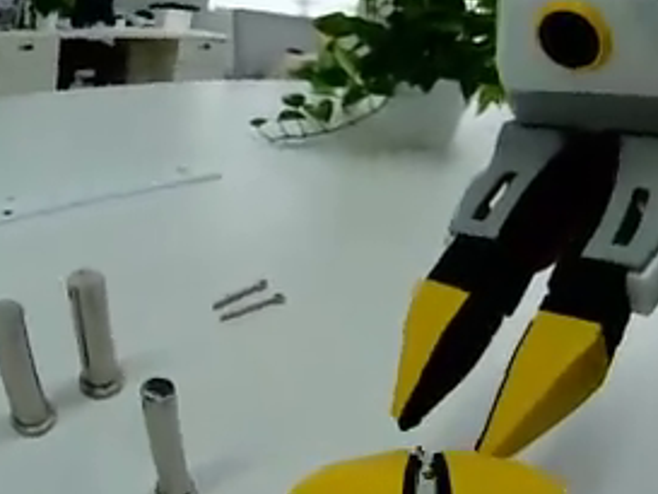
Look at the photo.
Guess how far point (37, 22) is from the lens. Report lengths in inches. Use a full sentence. In camera coordinates, point (37, 22) has a depth of 105.5 in.
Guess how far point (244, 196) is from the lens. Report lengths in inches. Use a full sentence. In camera coordinates, point (244, 196) has a depth of 21.2 in.
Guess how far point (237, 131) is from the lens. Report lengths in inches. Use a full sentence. In camera coordinates, point (237, 131) has a depth of 31.3 in.
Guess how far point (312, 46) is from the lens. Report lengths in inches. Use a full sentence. In camera coordinates, point (312, 46) has a depth of 72.8 in.
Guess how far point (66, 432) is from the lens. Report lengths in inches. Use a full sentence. In camera coordinates, point (66, 432) has a depth of 8.6 in.
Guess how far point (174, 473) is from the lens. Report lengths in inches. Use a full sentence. In camera coordinates, point (174, 473) has a depth of 7.5 in.
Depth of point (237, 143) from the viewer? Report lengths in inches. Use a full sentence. Measured from the camera, point (237, 143) is 28.7 in away.
